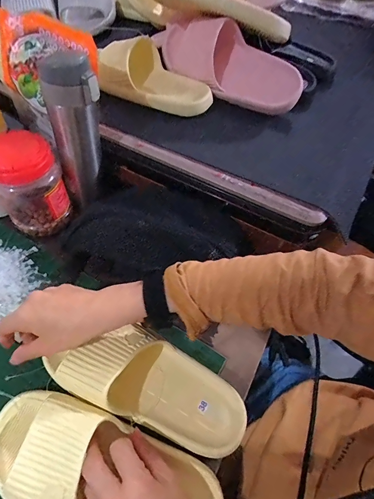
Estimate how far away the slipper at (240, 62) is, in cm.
49.1
